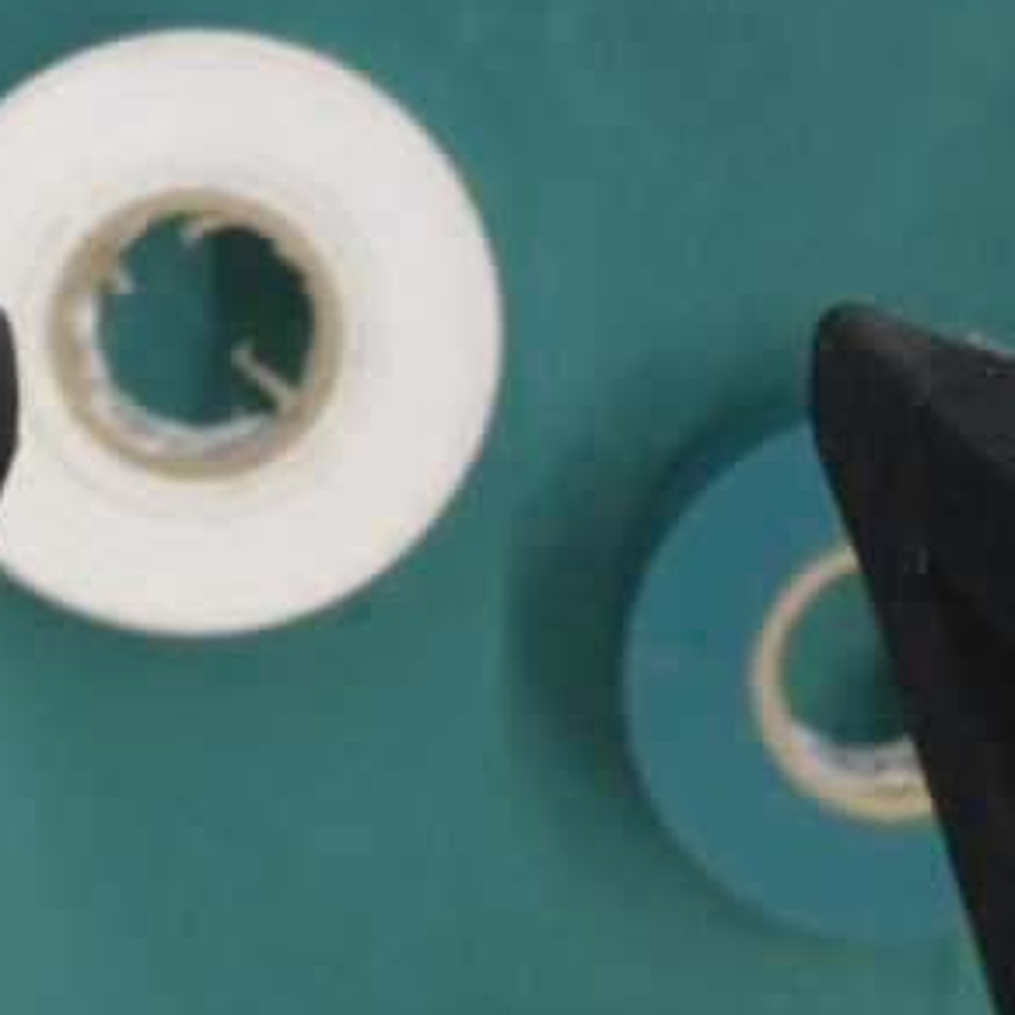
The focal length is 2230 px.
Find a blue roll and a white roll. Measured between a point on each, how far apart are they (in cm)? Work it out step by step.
Blue roll: at (841, 862), depth ≈ 29.2 cm
White roll: at (159, 523), depth ≈ 28.5 cm
Gap across the image ≈ 10.0 cm
Depth gap = 29.2 − 28.5 = 0.7 cm
Straight-line distance = √(gap across the image² + depth gap²) = √(10.0² + 0.7²) = 10.0 cm
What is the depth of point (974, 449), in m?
0.131
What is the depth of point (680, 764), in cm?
29.0
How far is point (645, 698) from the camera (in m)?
0.290
